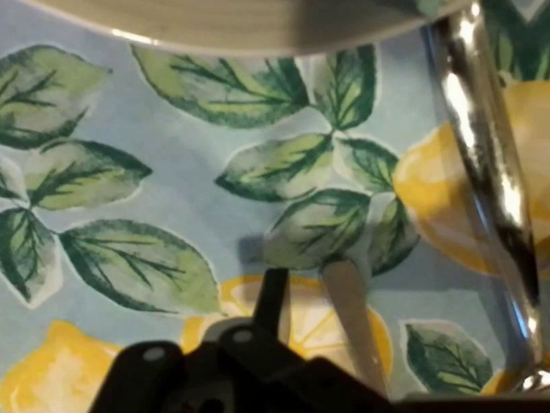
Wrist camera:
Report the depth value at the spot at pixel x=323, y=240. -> 6.5 in
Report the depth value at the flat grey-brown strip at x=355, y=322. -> 6.9 in
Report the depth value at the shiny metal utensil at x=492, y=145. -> 5.6 in
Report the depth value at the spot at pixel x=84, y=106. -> 6.0 in
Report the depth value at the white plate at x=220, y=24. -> 4.6 in
